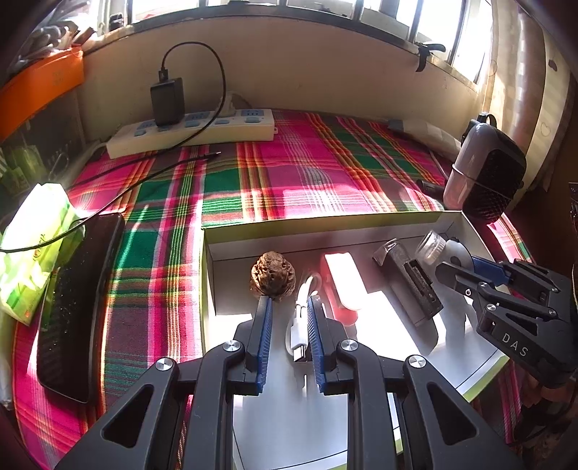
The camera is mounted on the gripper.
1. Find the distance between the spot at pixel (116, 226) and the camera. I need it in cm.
14.8 cm
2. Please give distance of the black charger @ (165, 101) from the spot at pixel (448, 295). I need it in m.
0.394 m
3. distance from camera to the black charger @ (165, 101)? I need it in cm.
22.0 cm
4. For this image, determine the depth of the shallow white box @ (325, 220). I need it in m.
0.147 m
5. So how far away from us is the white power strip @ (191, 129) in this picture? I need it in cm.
24.6 cm
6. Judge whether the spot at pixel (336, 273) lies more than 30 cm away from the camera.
no
